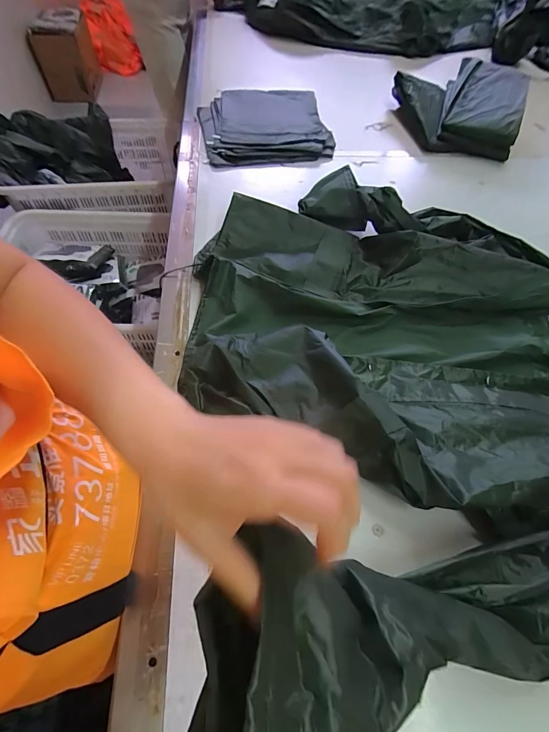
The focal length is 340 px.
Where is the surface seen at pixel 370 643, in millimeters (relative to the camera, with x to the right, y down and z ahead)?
(58, 166, 206)

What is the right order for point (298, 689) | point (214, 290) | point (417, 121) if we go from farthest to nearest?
1. point (417, 121)
2. point (214, 290)
3. point (298, 689)

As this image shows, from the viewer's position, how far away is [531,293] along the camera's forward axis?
1.852 ft

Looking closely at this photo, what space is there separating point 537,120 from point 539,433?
1119 mm

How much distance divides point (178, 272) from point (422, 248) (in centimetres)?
42.8

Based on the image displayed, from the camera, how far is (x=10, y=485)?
0.757 feet

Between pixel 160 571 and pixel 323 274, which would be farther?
pixel 323 274

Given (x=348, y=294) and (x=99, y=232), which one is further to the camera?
(x=99, y=232)

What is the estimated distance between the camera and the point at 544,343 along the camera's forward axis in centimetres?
54.3

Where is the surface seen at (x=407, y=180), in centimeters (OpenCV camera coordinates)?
(33.7, -46.9, 86.9)

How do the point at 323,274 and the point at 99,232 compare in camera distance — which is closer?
the point at 323,274

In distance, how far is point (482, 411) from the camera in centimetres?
47.0

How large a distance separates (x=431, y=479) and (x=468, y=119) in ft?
3.162

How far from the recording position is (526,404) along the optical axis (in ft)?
1.609

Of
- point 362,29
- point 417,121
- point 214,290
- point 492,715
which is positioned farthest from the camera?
point 362,29

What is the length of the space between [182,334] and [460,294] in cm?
47.9

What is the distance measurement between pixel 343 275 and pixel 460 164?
0.593 m

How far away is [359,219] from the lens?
0.648 metres

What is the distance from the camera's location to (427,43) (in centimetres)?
122.9

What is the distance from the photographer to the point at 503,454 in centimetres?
42.4

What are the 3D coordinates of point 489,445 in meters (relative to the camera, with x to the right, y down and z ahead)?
(0.274, 0.101, 0.438)

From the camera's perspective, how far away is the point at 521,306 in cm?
57.7

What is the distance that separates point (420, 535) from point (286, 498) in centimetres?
32.7
